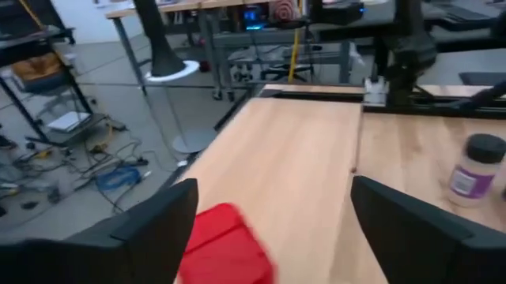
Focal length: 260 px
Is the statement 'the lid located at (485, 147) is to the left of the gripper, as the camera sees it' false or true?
false
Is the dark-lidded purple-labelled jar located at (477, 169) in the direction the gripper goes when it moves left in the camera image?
no
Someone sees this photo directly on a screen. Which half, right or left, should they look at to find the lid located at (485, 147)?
right
